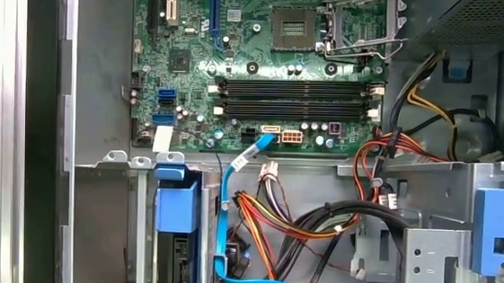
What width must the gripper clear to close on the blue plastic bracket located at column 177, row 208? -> Looks like 0.024 metres.
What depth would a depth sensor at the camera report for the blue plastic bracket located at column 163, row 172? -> Its depth is about 0.209 metres.
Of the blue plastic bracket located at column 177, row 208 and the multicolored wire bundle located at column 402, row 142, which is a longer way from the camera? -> The more distant is the multicolored wire bundle.
